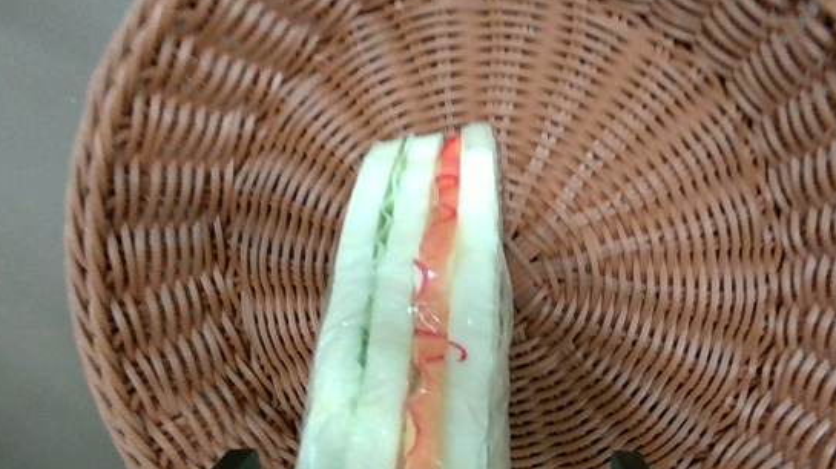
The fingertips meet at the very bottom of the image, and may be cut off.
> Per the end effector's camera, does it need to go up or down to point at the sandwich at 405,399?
Up.
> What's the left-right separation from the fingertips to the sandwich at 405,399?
Left: 0.008 meters.
